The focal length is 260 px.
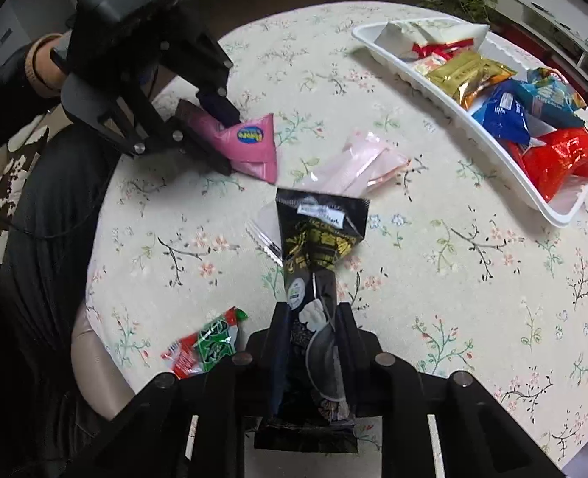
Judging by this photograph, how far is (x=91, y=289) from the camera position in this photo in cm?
16.2

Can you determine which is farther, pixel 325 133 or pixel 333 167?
pixel 325 133

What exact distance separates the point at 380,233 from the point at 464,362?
0.315ft

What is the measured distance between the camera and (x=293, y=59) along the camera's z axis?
0.232 metres

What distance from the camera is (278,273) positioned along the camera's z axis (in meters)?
0.152

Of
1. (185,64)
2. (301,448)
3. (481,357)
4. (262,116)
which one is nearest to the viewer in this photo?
(301,448)

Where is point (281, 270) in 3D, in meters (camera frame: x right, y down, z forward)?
(-0.007, 0.019, 0.153)

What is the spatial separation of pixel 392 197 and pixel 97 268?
0.755 feet

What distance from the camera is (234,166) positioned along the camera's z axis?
178mm

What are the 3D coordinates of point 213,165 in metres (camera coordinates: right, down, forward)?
(-0.058, -0.053, 0.175)

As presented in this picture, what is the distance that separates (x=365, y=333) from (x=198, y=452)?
0.071 metres

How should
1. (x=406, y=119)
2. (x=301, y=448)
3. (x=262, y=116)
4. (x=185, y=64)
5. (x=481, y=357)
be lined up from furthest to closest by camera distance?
(x=262, y=116) → (x=406, y=119) → (x=185, y=64) → (x=481, y=357) → (x=301, y=448)

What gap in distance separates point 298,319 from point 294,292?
0.013m

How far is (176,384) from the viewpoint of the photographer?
67 millimetres

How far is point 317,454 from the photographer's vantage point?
110mm

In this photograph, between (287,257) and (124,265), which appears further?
(124,265)

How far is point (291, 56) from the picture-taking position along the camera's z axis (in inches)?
9.28

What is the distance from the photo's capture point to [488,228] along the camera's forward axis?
0.462 ft

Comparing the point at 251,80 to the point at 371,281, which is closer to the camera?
the point at 371,281

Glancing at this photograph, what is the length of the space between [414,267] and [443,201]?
5.2 centimetres

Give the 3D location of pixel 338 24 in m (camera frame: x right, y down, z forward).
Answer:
(0.053, -0.287, 0.256)

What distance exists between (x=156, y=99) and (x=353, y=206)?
277 mm

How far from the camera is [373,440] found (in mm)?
108
